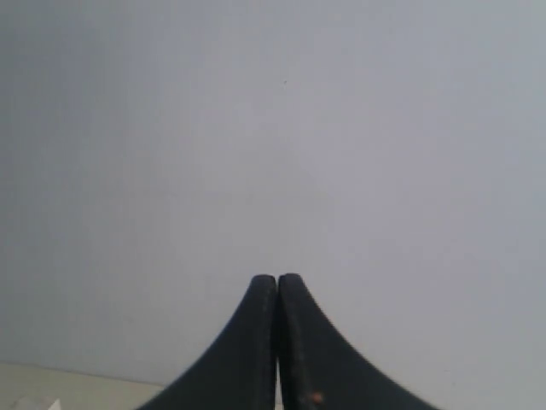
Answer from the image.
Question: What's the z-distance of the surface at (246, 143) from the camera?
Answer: 24.7 inches

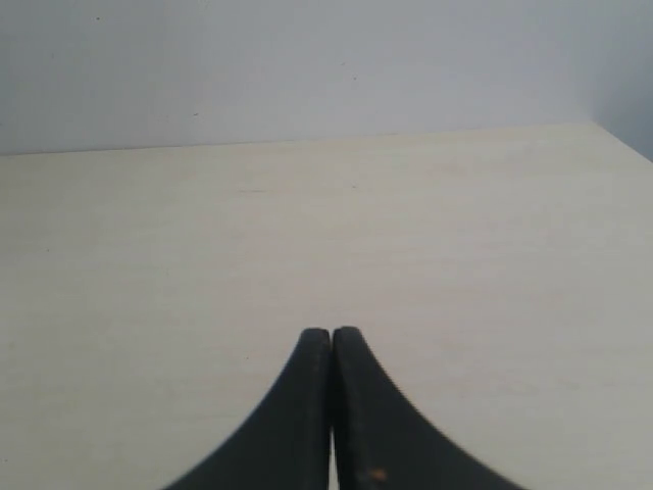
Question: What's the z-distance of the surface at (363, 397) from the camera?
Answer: 3.4 inches

